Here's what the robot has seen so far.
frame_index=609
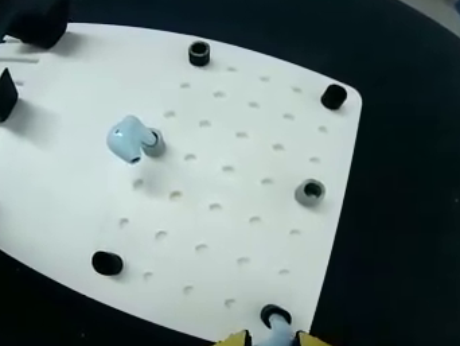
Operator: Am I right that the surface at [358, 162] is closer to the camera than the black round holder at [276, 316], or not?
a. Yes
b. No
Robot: b
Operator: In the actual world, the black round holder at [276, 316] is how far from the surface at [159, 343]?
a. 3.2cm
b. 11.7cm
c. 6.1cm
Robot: c
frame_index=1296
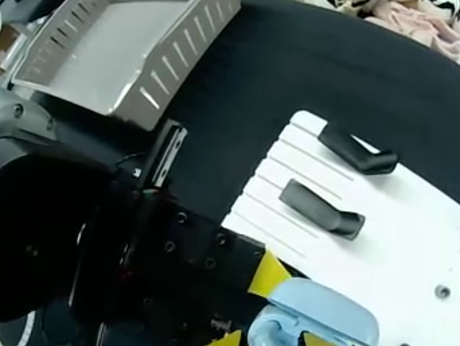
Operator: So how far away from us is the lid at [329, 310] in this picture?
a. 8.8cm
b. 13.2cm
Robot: a
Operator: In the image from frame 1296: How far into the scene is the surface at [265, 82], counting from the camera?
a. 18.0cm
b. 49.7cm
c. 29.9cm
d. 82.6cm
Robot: c
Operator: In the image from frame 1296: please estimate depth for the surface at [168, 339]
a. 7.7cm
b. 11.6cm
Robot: b
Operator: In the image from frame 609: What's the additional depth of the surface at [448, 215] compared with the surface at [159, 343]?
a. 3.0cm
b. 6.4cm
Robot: a
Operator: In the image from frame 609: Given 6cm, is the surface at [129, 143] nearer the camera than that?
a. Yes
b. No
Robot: b
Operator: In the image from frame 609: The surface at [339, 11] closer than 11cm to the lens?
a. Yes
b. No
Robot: b
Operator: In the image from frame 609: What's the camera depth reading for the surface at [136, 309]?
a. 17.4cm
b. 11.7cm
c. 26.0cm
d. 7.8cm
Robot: b
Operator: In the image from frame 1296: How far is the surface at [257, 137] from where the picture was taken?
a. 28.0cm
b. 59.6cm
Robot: a
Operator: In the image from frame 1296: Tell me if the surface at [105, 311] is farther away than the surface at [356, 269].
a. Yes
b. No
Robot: b
